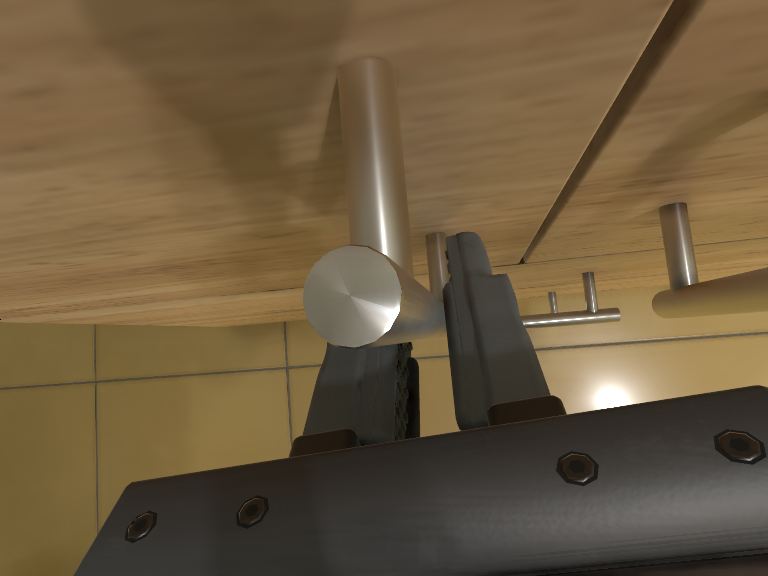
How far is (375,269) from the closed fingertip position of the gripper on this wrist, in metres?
0.10

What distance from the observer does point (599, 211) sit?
18.4cm

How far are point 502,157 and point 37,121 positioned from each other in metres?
0.10

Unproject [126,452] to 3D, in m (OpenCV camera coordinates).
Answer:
(-0.493, 0.315, 0.894)

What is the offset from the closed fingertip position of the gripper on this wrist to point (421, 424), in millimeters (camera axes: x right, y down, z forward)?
(49, 234, 637)

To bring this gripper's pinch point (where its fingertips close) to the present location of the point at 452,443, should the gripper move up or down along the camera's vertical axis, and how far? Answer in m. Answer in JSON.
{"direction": "down", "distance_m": 0.024}

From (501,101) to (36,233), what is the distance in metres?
0.15

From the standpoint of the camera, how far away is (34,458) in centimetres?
93.3

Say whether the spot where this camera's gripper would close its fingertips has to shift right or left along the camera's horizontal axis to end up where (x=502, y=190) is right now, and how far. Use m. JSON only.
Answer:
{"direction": "right", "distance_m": 0.023}

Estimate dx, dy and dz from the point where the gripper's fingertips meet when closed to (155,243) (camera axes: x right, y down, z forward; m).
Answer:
(-0.101, -0.014, 0.024)

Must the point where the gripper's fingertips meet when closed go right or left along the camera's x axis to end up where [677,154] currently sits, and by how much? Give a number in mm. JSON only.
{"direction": "right", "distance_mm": 65}

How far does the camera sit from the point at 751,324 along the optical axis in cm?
70.7

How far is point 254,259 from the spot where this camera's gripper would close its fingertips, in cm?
10.5

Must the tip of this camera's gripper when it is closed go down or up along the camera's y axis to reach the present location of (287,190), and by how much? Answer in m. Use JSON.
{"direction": "up", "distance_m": 0.024}

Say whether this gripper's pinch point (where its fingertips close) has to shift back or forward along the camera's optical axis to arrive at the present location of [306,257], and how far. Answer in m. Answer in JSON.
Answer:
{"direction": "forward", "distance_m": 0.077}

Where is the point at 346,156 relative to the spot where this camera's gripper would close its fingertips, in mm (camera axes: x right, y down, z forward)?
(-20, -18, -81)

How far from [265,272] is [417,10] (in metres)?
0.22

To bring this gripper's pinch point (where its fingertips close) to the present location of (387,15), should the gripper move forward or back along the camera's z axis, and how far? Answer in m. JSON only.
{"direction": "back", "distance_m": 0.090}

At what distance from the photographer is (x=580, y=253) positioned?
0.29m

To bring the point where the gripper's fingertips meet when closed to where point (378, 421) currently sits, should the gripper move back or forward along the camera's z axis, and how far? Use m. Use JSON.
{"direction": "back", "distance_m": 0.066}
